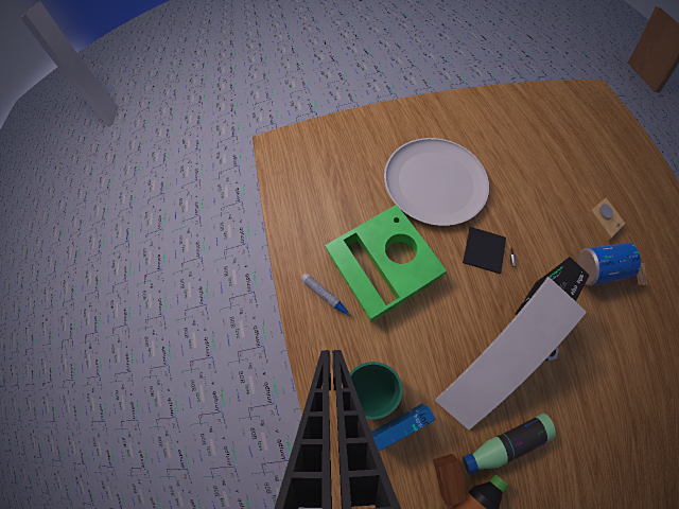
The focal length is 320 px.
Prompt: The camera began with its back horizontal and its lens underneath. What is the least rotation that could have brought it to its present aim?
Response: ~23°

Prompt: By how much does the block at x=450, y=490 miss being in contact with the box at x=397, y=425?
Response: ~67 millimeters

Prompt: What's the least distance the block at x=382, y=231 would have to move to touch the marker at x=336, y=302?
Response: ~21 millimeters

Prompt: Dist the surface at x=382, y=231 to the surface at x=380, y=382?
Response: ~232 millimeters

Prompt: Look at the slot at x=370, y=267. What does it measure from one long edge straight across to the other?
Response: ~24 millimeters

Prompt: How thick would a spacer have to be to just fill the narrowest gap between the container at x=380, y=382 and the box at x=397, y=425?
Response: ~18 millimeters

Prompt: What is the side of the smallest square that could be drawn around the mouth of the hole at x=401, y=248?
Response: ~51 millimeters

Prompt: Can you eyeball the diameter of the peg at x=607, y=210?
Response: ~32 millimeters

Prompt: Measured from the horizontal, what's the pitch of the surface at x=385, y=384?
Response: ~1°

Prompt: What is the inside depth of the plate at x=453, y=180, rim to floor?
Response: ~12 millimeters

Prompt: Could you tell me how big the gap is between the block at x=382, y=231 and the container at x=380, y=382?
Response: ~65 millimeters

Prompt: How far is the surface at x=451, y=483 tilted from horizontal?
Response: ~0°

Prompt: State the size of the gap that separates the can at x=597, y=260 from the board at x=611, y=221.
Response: ~25 millimeters

